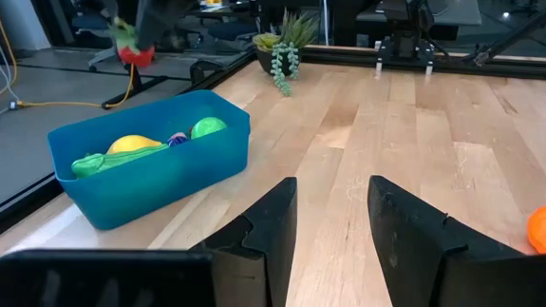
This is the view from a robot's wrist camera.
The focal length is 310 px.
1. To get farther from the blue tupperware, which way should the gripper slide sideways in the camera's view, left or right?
right
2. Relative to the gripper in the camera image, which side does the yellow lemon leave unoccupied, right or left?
right
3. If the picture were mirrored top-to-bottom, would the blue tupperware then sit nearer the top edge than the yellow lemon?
yes
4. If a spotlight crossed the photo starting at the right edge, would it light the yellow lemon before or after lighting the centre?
after
